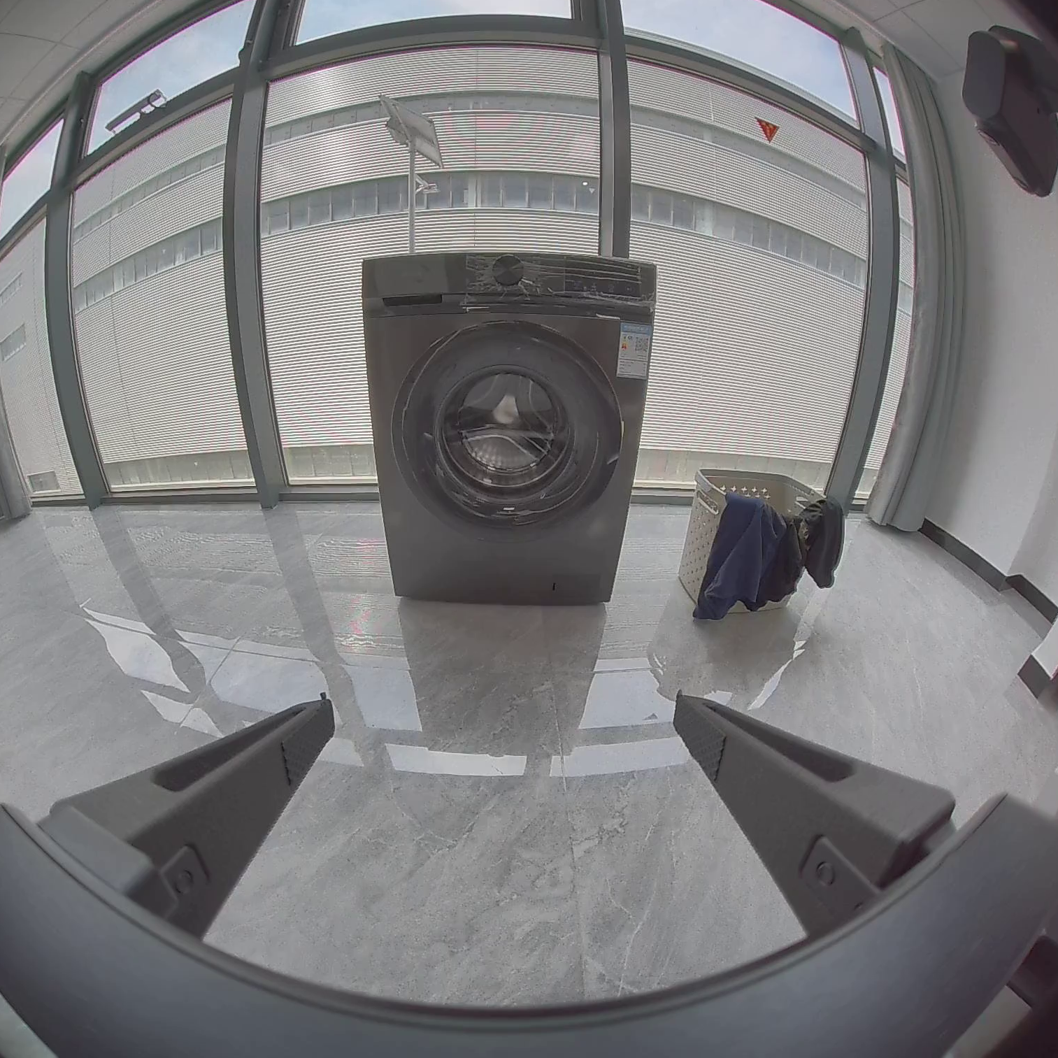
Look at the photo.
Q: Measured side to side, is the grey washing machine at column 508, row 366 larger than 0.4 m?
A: Yep.
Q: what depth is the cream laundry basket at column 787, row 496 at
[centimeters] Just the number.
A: 95.1
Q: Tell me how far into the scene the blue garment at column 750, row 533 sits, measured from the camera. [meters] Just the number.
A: 0.734
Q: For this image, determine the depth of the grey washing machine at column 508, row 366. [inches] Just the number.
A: 27.3
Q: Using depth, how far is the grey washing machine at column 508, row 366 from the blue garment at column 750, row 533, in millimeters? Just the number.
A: 658
